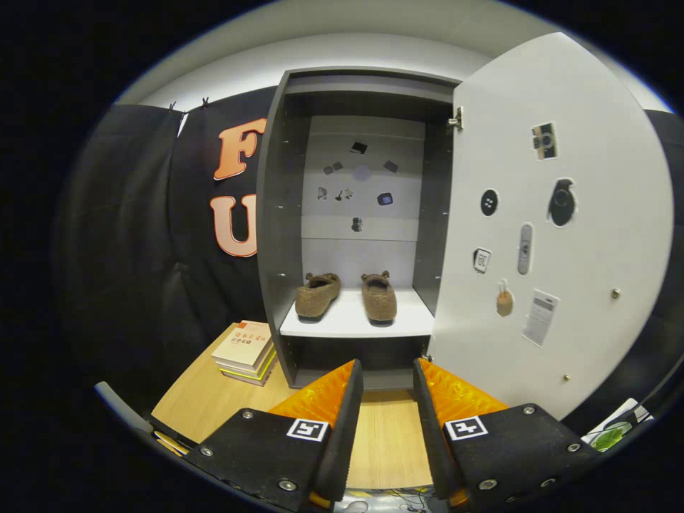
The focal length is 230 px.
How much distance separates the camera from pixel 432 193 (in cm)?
51.7

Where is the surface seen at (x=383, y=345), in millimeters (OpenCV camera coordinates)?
(112, 294, 622)

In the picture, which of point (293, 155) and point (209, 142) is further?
point (209, 142)

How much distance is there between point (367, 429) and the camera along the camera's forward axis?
40.6 centimetres

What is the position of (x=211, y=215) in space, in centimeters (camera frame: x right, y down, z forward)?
(-50.5, -17.9, 77.9)

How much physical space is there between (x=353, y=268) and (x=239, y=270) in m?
0.44

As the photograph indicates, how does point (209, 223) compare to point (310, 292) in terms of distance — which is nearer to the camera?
point (310, 292)

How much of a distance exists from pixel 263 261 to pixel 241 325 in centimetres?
49.5

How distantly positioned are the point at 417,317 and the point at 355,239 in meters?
0.32

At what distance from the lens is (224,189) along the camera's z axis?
0.76m

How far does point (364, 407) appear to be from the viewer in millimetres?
489

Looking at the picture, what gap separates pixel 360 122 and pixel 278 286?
577 millimetres

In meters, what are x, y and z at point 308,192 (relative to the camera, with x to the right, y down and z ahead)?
(-0.104, -0.211, 0.654)

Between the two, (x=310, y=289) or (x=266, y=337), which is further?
(x=266, y=337)

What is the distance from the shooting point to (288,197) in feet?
1.63

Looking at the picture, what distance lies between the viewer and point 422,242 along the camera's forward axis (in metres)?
0.60

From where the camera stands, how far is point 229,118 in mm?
681

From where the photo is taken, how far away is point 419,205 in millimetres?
641

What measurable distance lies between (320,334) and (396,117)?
699 mm

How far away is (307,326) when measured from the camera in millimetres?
445

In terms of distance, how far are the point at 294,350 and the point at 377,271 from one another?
35.2cm
